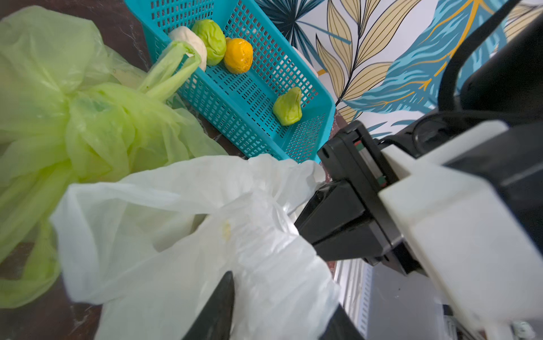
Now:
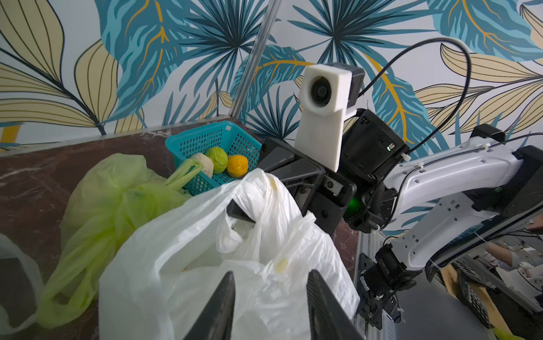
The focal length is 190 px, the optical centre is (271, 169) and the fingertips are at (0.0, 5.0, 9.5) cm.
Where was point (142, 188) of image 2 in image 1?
[105, 95]
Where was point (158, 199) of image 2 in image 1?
[139, 118]
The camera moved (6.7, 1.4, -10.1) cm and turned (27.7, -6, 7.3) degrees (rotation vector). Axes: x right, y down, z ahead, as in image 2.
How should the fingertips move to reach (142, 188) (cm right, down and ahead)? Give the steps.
Same point in image 1: (105, 95)
Lens distortion: small, but non-square pixels can throw off triangulation
Estimated depth ≈ 26.8 cm
Right of the camera = (x − centre x) × depth ÷ focal length = (142 − 271) × 26.8 ÷ 190 = -18.2 cm
Down from the camera = (y − centre y) × depth ÷ focal length = (188 − 169) × 26.8 ÷ 190 = 2.7 cm
From the fingertips = (right, down, depth) − fingertips = (-18.2, 2.7, 26.8) − (0.0, 5.0, 9.5) = (-18.2, -2.3, 17.3) cm
Between the fingers? no
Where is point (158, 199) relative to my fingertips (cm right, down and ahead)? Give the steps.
Same point in image 1: (139, 118)
Lens distortion: small, but non-square pixels can throw off triangulation
Estimated depth ≈ 27.0 cm
Right of the camera ≈ -15.9 cm
Down from the camera ≈ 4.1 cm
From the fingertips = (right, down, depth) − fingertips = (-15.9, 4.1, 27.0) − (0.0, 5.0, 9.5) = (-15.9, -0.9, 17.5) cm
Between the fingers? no
